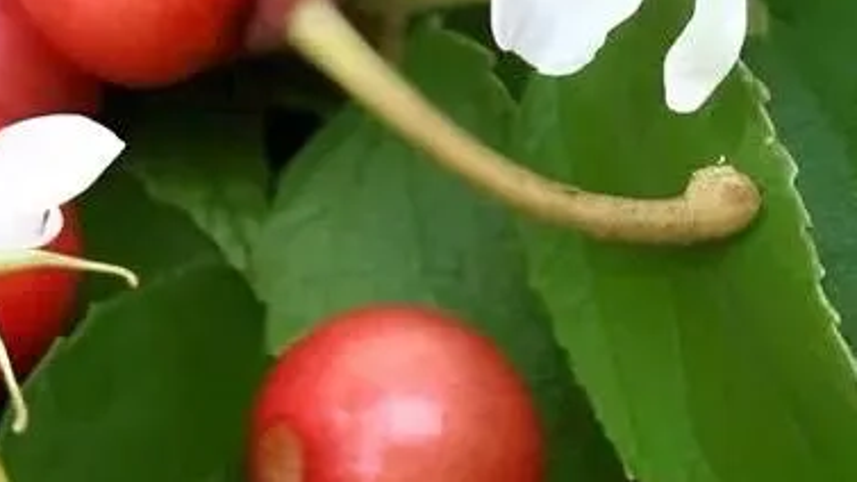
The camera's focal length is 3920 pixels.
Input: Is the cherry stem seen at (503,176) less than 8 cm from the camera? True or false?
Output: False
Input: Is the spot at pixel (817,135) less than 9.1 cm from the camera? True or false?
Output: False
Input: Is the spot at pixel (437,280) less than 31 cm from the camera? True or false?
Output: True
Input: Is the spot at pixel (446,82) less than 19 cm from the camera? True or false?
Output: True
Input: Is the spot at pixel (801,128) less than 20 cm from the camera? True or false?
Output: True
